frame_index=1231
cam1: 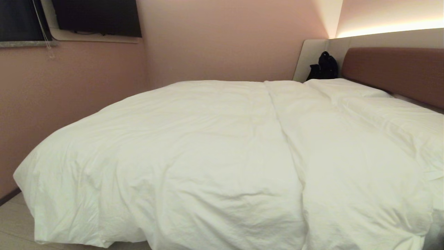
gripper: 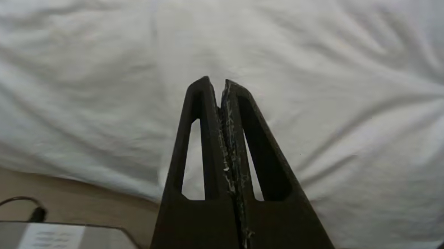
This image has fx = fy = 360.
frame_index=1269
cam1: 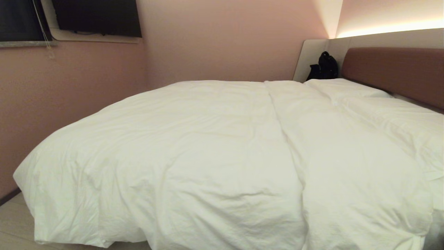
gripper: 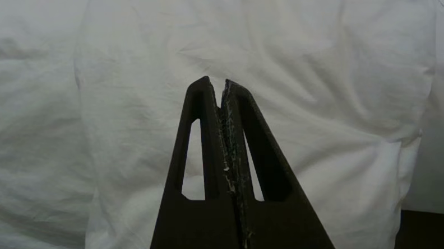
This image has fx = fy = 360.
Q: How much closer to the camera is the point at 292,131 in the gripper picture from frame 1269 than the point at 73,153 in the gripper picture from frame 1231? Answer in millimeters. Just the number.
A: 244
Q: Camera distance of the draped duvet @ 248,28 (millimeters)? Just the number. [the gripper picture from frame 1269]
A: 354
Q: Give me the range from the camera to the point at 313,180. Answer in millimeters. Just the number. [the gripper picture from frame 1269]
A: 366
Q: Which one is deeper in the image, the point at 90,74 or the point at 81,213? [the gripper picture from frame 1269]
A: point at 81,213
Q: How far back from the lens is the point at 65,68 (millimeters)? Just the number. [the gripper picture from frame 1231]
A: 513
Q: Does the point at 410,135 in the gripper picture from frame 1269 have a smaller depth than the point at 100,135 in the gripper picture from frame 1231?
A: yep
